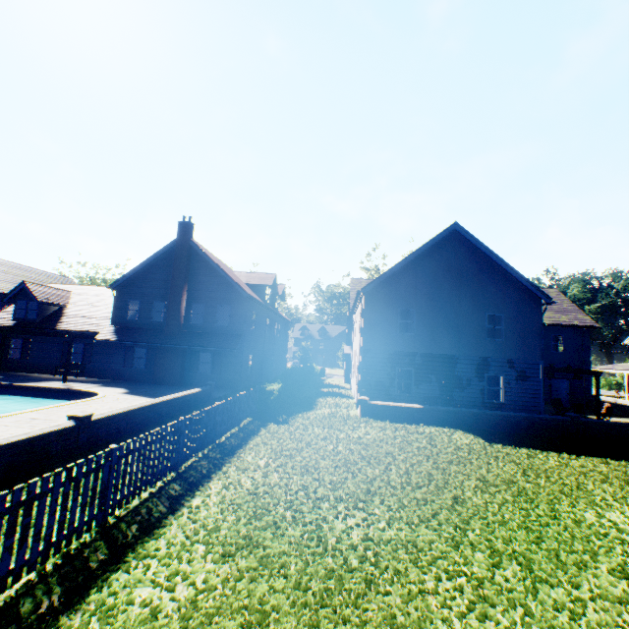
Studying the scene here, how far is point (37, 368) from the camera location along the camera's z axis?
2380 centimetres

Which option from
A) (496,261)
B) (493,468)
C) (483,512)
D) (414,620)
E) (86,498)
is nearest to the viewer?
(414,620)

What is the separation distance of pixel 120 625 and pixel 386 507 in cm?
482

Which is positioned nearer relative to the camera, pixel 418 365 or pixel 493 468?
pixel 493 468

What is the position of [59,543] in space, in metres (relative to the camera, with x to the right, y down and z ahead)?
(-3.67, 3.29, 4.52)

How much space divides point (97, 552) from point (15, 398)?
19802 mm

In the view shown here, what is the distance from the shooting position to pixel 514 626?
379cm

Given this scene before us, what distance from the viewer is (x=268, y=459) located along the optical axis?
9.10 m

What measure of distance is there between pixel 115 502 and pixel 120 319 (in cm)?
2145

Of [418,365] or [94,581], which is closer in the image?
[94,581]

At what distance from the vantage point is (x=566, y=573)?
497 cm

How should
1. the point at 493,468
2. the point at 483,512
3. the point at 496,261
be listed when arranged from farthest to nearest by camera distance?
the point at 496,261 > the point at 493,468 > the point at 483,512

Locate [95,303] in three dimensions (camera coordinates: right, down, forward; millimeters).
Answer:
(-18795, -971, 27031)

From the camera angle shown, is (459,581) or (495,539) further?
(495,539)

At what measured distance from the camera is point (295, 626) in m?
3.64

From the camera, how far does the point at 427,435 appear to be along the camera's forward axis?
13031mm

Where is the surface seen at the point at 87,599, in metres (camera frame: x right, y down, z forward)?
(-2.79, 3.51, 3.88)

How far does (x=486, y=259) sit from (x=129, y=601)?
20.6m

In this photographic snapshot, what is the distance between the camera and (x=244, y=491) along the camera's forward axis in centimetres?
686

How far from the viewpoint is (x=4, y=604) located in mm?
3717

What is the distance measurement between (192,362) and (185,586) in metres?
20.1

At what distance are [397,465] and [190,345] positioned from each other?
16.9 m

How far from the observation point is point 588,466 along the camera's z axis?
1046 centimetres
